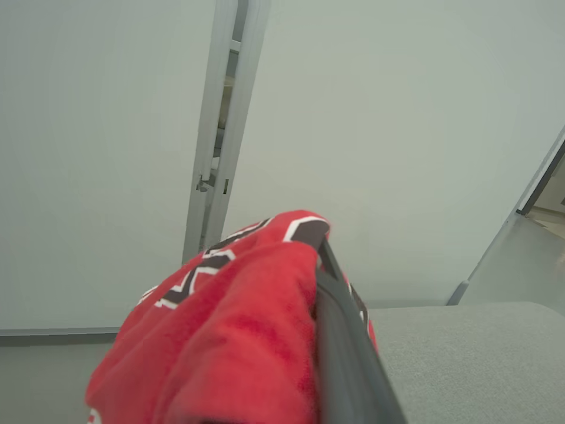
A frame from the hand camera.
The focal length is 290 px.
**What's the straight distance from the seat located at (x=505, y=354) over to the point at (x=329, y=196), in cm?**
48.2 cm

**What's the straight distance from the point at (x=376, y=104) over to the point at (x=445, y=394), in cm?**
55.6 cm

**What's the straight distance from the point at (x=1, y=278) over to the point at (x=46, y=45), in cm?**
46.6 cm

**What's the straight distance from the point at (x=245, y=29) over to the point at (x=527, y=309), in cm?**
94.1 cm

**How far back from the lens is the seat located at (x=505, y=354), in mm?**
532 mm

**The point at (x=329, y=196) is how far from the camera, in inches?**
28.1 in

